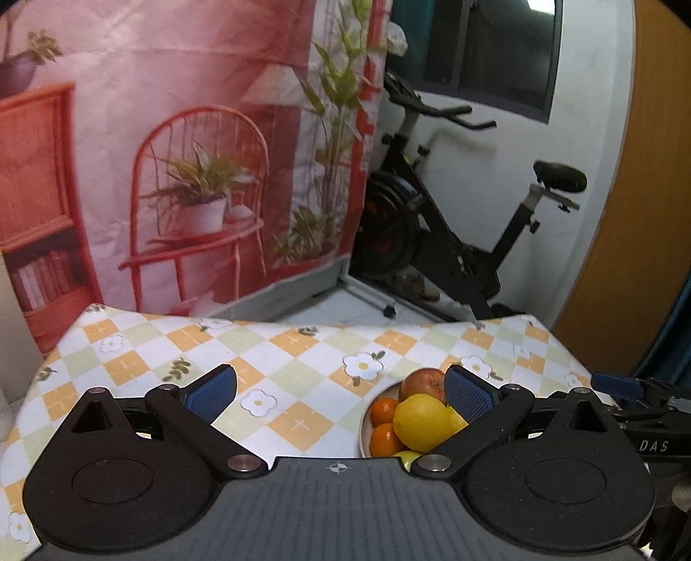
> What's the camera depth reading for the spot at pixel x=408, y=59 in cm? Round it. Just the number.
139
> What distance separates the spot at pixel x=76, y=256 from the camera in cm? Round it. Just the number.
54
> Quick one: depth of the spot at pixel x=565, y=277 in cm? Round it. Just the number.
117
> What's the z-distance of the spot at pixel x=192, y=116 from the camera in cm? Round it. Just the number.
62
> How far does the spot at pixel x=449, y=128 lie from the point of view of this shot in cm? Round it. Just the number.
130
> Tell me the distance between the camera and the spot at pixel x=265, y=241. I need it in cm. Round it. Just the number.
100
